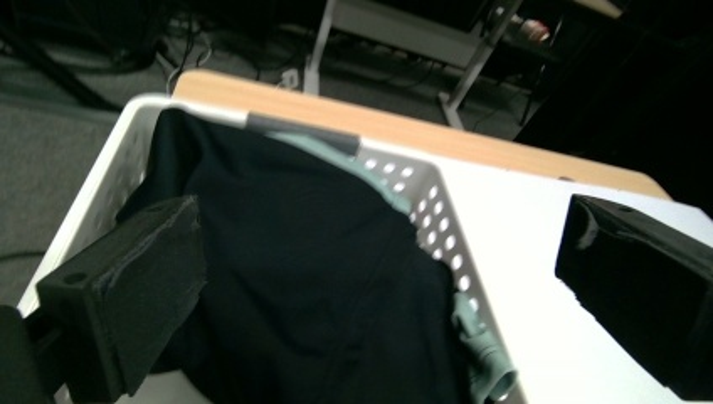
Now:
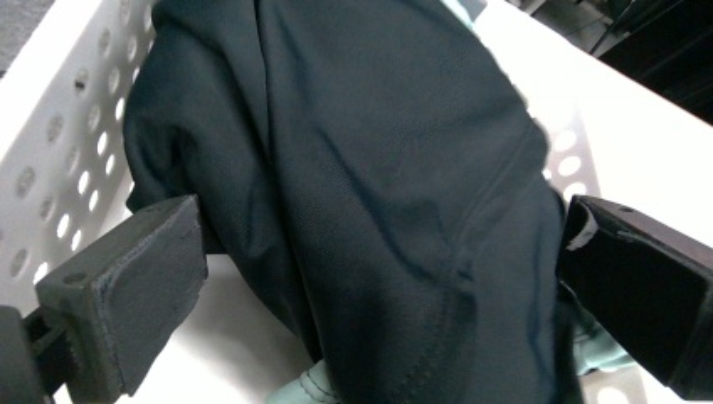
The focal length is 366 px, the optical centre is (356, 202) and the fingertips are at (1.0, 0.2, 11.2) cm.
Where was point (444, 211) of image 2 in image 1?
[336, 303]
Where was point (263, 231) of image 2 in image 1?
[199, 345]
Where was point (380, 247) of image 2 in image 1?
[278, 346]
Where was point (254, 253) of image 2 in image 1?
[196, 361]
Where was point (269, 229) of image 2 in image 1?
[203, 344]
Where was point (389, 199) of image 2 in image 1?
[289, 305]
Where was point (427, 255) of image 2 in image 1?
[319, 339]
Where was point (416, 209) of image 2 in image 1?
[312, 307]
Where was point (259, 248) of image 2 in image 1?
[198, 357]
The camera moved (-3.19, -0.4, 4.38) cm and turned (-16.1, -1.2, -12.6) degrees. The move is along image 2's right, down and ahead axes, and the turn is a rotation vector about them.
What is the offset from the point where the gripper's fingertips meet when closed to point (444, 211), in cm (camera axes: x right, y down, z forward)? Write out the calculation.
In image 1: (336, 303)
Lens distortion: small
Corrected for the turn = (336, 303) rotated by (16.1, 1.2, 12.6) degrees = (335, 193)
Disparity in x = 335 − 444 = -109 px
Pixels from centre = 335 − 356 = -21 px
Depth = (focal length × move right − pixels from centre × move ahead) ÷ disparity = (366 × (-3.19) − (-21) × 4.38) ÷ (-109) = (-1167.54 − (-91.98)) ÷ (-109) = -1075.56 ÷ (-109) = 9.9 cm
Right of the camera = (x − centre x) × depth ÷ focal length = (444 − 356) × 9.9 ÷ 366 = 2.4 cm
Down from the camera = (y − centre y) × depth ÷ focal length = (211 − 202) × 9.9 ÷ 366 = 0.2 cm
From the fingertips = (right, down, depth) − fingertips = (2.4, 0.2, 9.9) − (1.0, 0.2, 11.2) = (1.4, 0.0, -1.3) cm
If I closed now, would that point be between the fingertips? yes
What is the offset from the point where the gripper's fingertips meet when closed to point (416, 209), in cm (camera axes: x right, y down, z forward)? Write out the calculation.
In image 1: (312, 307)
Lens distortion: small
Corrected for the turn = (312, 307) rotated by (16.1, 1.2, 12.6) degrees = (311, 191)
Disparity in x = 311 − 416 = -105 px
Pixels from centre = 311 − 356 = -45 px
Depth = (focal length × move right − pixels from centre × move ahead) ÷ disparity = (366 × (-3.19) − (-45) × 4.38) ÷ (-105) = (-1167.54 − (-197.1)) ÷ (-105) = -970.44 ÷ (-105) = 9.2 cm
Right of the camera = (x − centre x) × depth ÷ focal length = (416 − 356) × 9.2 ÷ 366 = 1.5 cm
Down from the camera = (y − centre y) × depth ÷ focal length = (209 − 202) × 9.2 ÷ 366 = 0.2 cm
From the fingertips = (right, down, depth) − fingertips = (1.5, 0.2, 9.2) − (1.0, 0.2, 11.2) = (0.5, 0.0, -2.0) cm
If I closed now, would that point be between the fingertips? yes
